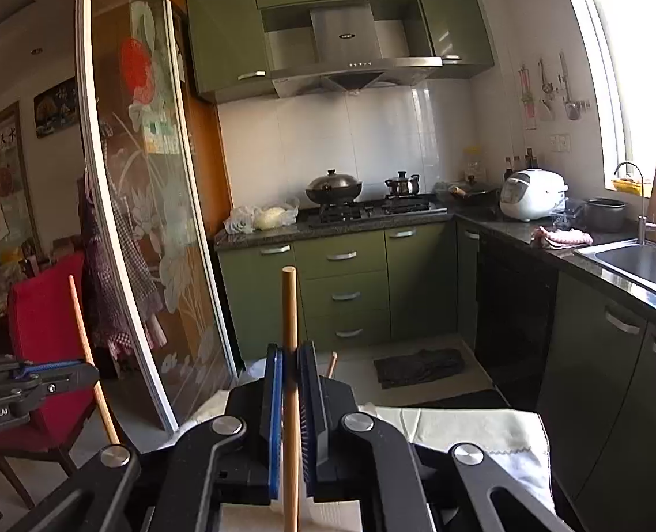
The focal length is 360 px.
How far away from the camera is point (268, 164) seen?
2.18 m

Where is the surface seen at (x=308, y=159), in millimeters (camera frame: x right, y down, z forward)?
(-117, -678, 2184)

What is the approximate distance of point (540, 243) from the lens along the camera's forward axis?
1.02 m

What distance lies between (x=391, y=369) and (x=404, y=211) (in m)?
0.86

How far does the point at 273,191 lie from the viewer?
2.23 m

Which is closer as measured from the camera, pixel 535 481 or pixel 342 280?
pixel 535 481

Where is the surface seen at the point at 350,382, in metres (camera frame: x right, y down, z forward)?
(0.126, 0.613, 1.807)

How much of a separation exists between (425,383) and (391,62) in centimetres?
164.6

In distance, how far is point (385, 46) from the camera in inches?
78.30

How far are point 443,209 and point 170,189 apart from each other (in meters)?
1.35

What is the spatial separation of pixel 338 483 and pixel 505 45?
2.27 m

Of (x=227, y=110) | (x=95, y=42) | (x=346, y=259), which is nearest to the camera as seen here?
(x=95, y=42)

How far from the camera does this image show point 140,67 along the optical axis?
107.3 centimetres

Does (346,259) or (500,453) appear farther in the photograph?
(346,259)

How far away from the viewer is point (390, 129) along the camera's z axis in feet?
7.09

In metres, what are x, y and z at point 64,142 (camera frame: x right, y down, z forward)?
(-1.980, -0.974, 2.049)

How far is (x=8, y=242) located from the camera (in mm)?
2264

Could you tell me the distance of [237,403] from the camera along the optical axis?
0.292 ft

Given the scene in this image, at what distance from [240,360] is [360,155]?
4.797ft

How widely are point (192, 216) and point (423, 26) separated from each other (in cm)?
167.4

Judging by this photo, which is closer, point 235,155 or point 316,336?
point 316,336

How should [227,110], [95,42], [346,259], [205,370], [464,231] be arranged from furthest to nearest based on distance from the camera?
[227,110] → [346,259] → [464,231] → [205,370] → [95,42]

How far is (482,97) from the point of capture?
1.99 meters
